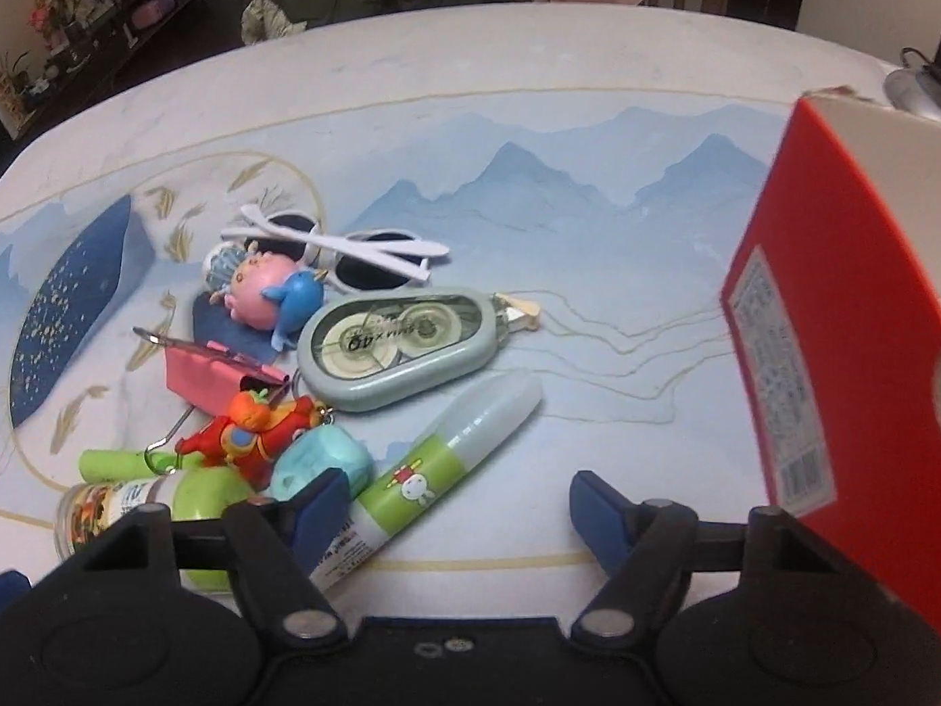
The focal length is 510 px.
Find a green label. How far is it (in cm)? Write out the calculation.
Position in the image: (445, 462)
Edge pixels: (373, 518), (451, 452)
Apparent size = sqrt((451 - 373)^2 + (518 - 452)^2) = 102 px
Real size ≈ 3.5 cm
Depth = focal length * real size / apparent size = 510 * 3.5 / 102 = 17.5 cm
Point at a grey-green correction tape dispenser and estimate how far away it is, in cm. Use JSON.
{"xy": [397, 347], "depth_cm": 19.7}
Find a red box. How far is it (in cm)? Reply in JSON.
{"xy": [877, 408], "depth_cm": 9.9}
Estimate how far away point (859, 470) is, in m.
0.106
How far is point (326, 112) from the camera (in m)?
0.320
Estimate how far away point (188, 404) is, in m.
0.213
